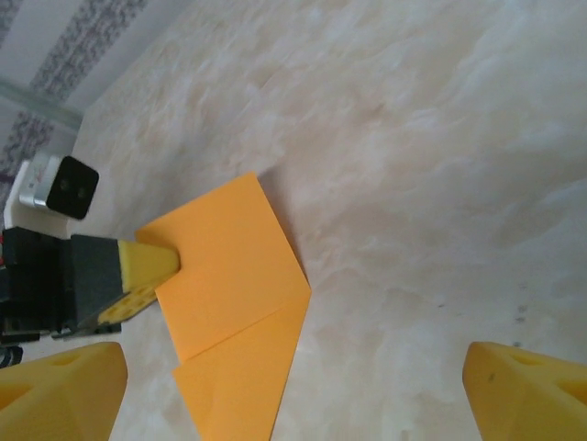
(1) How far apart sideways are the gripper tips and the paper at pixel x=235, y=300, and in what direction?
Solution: Left: 1.5in.
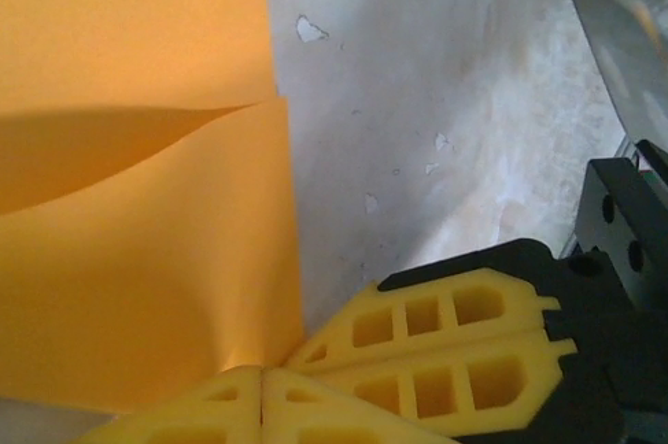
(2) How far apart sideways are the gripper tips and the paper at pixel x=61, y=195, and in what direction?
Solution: Left: 1.2in.
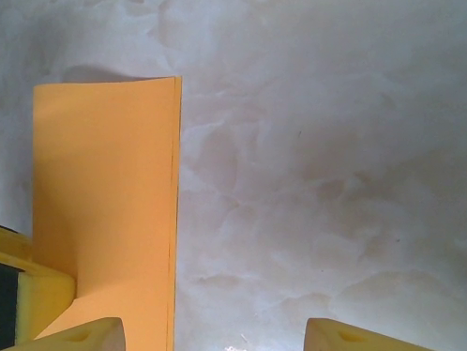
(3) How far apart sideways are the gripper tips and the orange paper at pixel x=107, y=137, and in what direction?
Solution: Left: 2.1in.
